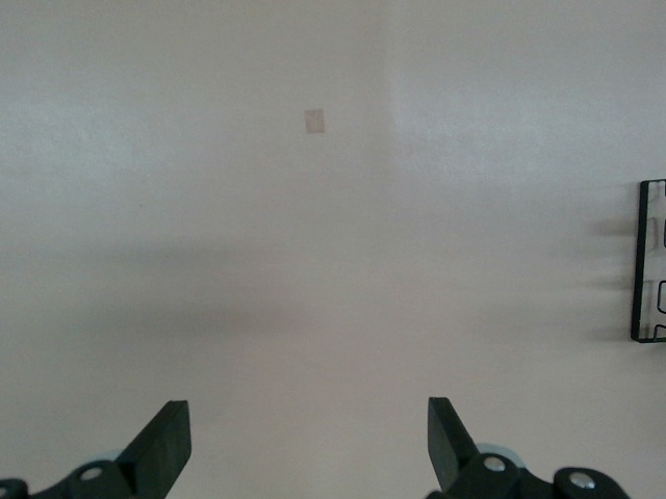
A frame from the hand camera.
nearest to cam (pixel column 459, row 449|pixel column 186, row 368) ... pixel column 459, row 449
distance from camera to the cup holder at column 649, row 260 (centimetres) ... 55.0
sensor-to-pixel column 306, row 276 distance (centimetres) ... 54.6
